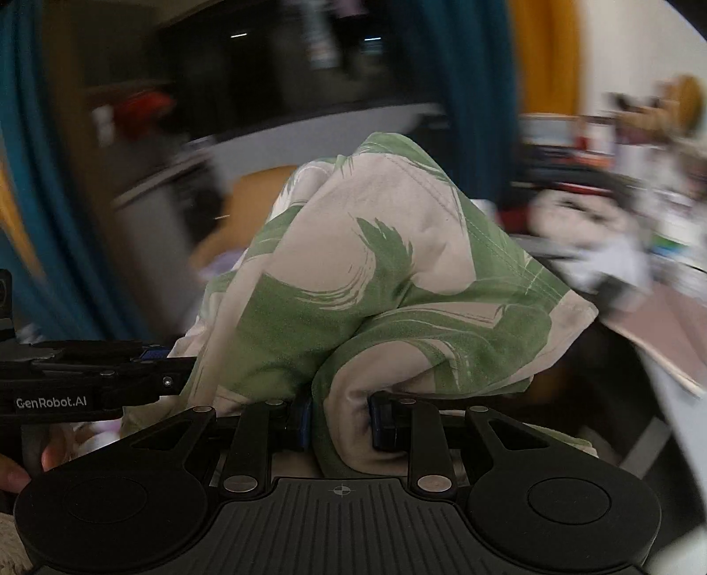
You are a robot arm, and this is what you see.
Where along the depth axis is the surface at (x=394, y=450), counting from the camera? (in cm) Depth: 9.0 centimetres.
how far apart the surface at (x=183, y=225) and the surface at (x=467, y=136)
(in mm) roughly 2088 millimetres
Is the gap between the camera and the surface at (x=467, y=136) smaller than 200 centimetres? Yep.
